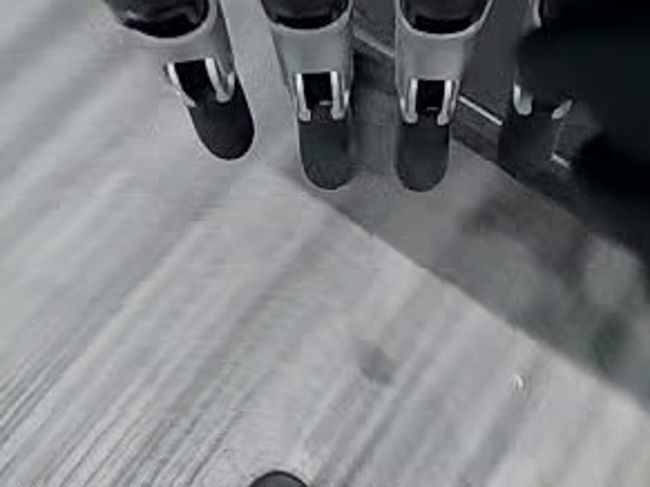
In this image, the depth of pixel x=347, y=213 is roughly 69 cm.
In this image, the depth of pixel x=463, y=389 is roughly 63 cm.
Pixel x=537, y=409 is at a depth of 62 cm.
